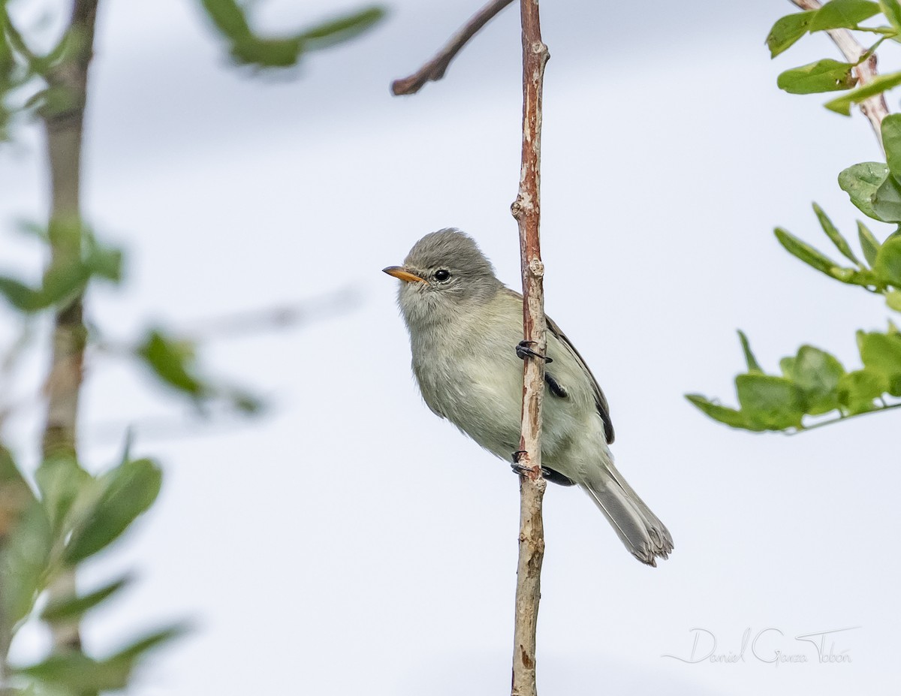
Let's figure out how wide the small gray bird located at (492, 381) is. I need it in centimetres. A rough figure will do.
~3 cm

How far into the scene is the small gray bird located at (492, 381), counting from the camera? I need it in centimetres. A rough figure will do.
~37 cm

